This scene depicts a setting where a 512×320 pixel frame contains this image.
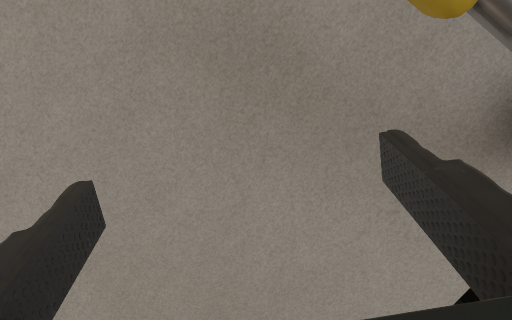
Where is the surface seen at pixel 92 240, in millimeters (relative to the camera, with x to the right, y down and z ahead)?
(-69, 34, 193)

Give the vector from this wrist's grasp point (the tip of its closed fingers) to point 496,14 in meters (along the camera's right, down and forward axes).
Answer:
(0.162, -0.102, 0.085)

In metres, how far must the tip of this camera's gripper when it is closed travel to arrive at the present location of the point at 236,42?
0.238

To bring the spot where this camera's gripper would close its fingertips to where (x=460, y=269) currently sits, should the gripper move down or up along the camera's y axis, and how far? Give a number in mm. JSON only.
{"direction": "down", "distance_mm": 23}

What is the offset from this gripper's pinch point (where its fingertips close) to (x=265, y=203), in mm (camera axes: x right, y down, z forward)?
(17, 36, 263)

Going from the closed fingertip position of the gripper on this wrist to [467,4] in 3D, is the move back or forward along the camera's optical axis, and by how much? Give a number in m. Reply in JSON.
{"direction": "forward", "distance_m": 0.068}

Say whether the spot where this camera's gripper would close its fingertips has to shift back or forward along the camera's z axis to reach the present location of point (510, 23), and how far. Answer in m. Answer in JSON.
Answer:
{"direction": "forward", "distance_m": 0.086}

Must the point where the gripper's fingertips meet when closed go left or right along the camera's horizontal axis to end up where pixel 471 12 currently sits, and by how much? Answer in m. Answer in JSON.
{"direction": "right", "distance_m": 0.150}

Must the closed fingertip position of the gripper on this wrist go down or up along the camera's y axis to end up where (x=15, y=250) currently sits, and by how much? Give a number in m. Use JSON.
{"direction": "down", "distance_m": 0.020}

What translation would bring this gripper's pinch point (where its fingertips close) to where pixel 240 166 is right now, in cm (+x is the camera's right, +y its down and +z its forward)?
(-0.8, -0.3, 24.8)

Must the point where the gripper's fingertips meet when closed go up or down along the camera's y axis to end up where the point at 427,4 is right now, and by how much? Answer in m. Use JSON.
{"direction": "up", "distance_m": 0.106}

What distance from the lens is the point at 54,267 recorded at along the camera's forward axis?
157 mm

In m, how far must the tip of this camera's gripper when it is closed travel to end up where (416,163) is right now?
0.079

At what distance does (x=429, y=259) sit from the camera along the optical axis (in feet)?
1.656

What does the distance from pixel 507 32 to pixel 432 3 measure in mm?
62

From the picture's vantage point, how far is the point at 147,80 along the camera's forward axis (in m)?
0.422

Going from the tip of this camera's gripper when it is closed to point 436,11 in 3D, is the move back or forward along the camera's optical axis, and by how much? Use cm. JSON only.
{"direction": "forward", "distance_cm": 7.7}

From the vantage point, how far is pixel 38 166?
44.5 centimetres
